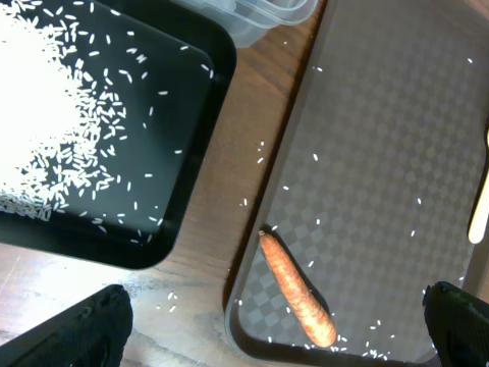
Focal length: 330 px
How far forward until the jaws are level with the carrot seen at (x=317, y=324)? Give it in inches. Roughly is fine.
6 inches more.
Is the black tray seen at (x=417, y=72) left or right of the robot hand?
right
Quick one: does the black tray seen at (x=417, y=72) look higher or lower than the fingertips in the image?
The black tray seen at (x=417, y=72) is higher in the image.
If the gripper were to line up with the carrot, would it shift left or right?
Right, as far as I can tell.
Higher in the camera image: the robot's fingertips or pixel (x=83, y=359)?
In the camera image, the robot's fingertips appear higher than pixel (x=83, y=359).
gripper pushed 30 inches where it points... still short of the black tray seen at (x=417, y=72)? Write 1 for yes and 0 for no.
0
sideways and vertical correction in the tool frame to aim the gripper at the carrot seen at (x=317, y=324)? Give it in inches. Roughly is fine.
It's 2 inches right and 7 inches down in the gripper's frame.
